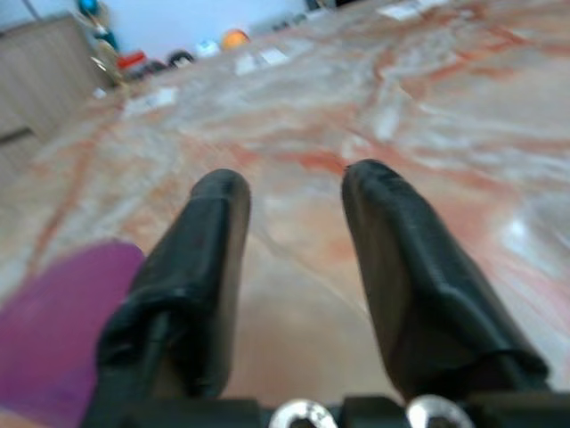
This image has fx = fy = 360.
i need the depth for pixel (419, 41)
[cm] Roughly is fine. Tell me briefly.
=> Maybe 46 centimetres.
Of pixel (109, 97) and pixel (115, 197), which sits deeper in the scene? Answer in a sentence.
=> Pixel (109, 97) is further away.
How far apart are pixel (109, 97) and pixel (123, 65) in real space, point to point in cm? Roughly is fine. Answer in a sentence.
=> That's roughly 10 centimetres.
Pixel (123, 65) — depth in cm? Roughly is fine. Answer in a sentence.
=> Its depth is about 86 centimetres.
